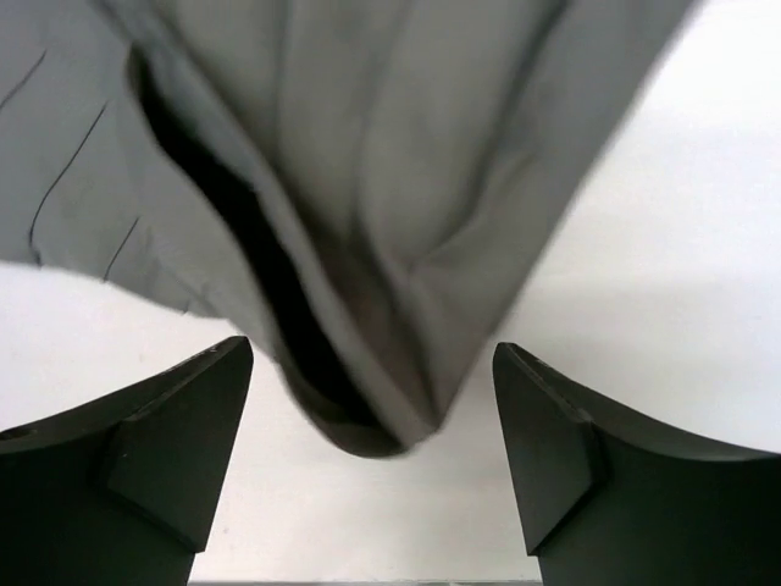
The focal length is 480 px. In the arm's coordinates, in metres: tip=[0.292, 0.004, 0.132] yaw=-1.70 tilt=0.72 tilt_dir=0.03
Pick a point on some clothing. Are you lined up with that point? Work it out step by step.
Clothing: at (308, 177)
Spot straight below the gripper: (409, 294)
Error right in the picture ≈ -0.049 m
Error up in the picture ≈ 0.061 m
Picture right, in the arm's axes = (cos(yaw), sin(yaw)) = (cos(-1.70), sin(-1.70)) = (-0.129, -0.992)
Picture up, in the arm's axes = (-sin(yaw), cos(yaw)) = (0.992, -0.129)
Move = error right × picture right + error up × picture up = -0.049 × (-0.129, -0.992) + 0.061 × (0.992, -0.129) = (0.067, 0.041) m
New position = tip + move = (0.292, 0.004) + (0.067, 0.041) = (0.359, 0.045) m
Length of the move = √(0.067² + 0.041²) = 0.079 m
Lined up (within 0.02 m)? 0.079 ≥ 0.02, so no
